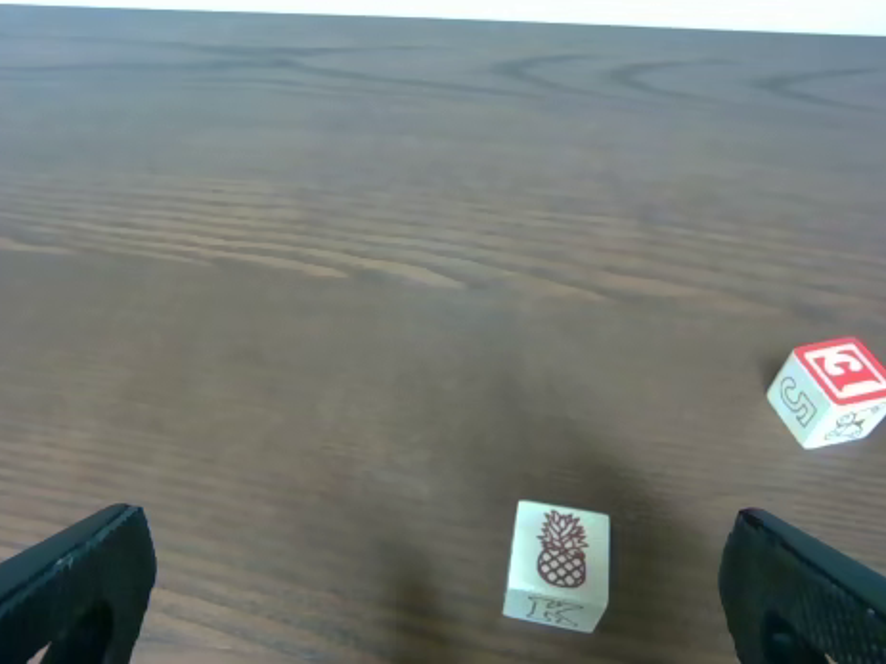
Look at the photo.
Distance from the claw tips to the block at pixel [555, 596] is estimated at 4.4 in.
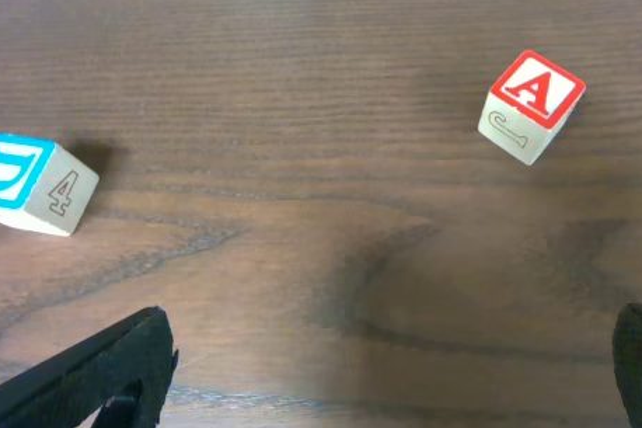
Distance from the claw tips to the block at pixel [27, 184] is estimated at 6.1 in.
